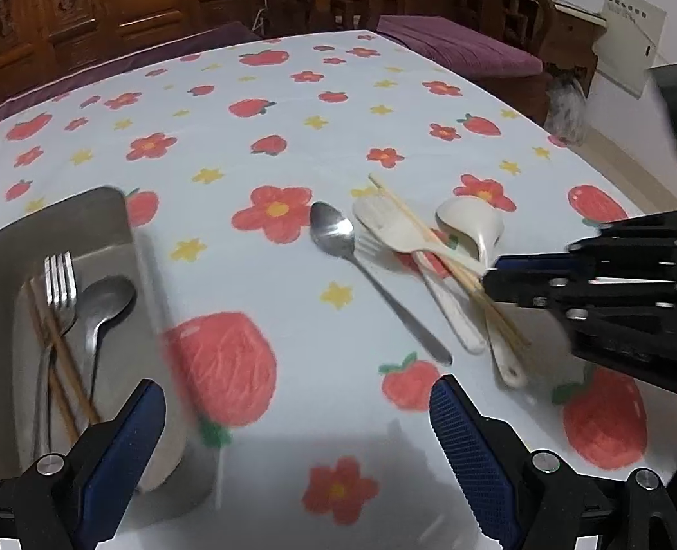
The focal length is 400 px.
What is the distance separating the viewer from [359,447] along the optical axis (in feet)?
0.62

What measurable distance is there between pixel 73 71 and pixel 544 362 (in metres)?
1.36

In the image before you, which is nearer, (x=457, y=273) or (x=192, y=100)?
(x=457, y=273)

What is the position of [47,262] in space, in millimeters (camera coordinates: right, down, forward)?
(-205, -10, 225)

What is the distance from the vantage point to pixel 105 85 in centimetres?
50.2

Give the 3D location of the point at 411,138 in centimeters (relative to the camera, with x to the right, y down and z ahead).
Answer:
(7.8, -14.1, 39.0)

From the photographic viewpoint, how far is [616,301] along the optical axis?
0.14 meters

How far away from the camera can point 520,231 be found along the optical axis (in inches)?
12.01

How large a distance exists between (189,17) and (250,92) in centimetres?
87.0

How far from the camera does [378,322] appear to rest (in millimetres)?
240

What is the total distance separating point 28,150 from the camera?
376mm

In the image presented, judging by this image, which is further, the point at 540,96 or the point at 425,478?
the point at 540,96

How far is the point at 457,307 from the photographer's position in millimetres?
250

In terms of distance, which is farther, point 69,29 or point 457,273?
point 69,29

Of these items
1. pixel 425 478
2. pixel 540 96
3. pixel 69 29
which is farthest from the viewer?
pixel 540 96

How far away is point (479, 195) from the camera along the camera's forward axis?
0.33m

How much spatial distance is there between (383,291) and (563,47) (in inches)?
62.12

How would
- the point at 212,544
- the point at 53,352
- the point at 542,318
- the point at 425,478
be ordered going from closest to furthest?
the point at 212,544
the point at 425,478
the point at 53,352
the point at 542,318

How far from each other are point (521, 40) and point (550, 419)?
52.96 inches

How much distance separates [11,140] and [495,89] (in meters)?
1.14

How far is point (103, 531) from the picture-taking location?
5.9cm

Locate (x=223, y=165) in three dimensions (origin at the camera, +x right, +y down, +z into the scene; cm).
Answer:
(-10.4, -10.1, 34.2)

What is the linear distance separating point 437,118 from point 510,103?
0.83 meters
